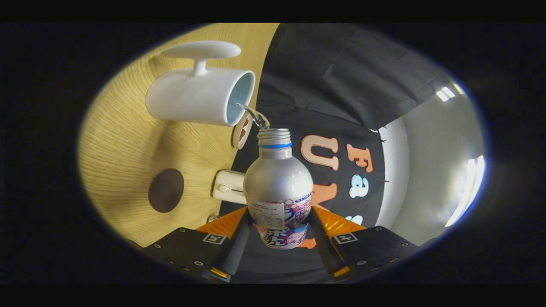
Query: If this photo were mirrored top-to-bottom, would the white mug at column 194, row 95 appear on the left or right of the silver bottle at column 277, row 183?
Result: Left.
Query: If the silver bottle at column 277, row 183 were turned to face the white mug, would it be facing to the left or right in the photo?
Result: Left.
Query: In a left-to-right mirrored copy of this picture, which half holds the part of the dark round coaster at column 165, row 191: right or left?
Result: Right.
